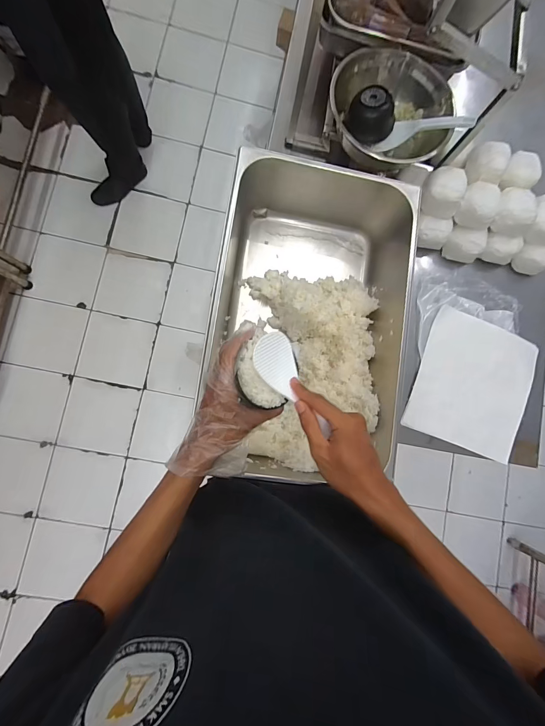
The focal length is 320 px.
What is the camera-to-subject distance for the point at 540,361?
701 millimetres

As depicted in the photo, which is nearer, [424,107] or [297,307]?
[297,307]

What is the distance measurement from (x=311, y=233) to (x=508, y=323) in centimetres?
47.6

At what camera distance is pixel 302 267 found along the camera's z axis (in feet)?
2.202

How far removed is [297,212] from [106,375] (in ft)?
3.968

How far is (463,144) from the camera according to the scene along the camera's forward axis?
24.07 inches

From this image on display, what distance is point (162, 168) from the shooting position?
5.065 ft

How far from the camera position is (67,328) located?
4.739ft

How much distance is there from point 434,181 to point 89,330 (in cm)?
144.9

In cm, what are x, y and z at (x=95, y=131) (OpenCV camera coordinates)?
(-65.5, -86.0, 117.7)

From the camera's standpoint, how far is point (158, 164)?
1.541 meters

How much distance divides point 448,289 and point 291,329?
37.2 centimetres

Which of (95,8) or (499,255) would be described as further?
(95,8)

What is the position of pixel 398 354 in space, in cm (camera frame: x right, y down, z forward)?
(20.9, -1.3, 52.7)

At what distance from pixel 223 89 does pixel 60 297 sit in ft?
4.357

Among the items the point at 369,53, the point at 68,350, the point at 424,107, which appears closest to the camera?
the point at 369,53

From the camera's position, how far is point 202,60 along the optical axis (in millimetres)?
1645

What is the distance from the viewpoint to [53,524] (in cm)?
139.6

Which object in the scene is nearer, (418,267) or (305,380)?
(305,380)

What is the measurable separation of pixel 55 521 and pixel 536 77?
7.451ft

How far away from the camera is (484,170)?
0.645m

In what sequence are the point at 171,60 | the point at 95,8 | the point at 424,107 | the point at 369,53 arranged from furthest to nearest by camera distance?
the point at 171,60 > the point at 95,8 > the point at 424,107 > the point at 369,53

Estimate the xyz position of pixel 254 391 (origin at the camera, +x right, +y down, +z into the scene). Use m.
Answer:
(-0.022, 0.034, 0.374)
